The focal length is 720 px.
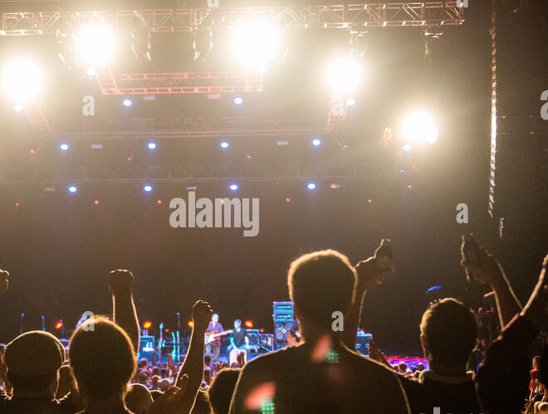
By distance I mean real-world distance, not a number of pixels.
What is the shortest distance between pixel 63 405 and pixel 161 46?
24.1ft

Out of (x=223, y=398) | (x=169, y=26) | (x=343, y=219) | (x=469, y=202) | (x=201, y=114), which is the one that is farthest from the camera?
(x=343, y=219)

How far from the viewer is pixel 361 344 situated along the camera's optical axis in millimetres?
14360

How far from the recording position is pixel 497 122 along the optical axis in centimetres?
732

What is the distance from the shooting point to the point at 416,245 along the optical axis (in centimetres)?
1652

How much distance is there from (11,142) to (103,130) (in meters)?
1.95

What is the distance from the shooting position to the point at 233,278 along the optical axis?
1844cm

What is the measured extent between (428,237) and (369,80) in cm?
612

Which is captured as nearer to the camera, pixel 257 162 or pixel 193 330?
pixel 193 330

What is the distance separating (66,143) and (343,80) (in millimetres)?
7318

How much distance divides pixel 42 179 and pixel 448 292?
9.34m

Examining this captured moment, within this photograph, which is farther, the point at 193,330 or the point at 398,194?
the point at 398,194

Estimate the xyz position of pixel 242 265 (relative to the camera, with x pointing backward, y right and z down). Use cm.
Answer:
(-1838, -80, 151)

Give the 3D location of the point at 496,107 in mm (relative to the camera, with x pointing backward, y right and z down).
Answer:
(-7323, 2156, -958)

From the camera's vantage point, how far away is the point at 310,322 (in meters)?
1.90

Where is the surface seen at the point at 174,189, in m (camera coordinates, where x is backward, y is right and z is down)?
(-17.02, -2.35, -0.41)

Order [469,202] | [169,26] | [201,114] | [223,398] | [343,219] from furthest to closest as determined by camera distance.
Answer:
[343,219] → [201,114] → [469,202] → [169,26] → [223,398]

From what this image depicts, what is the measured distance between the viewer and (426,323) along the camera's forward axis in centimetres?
221

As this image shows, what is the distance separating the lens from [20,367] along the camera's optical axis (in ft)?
7.31

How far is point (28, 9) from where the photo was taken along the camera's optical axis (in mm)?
8640

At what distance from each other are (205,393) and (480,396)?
1.26m

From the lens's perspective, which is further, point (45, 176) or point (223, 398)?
point (45, 176)

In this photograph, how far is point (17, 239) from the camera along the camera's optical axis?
1718cm
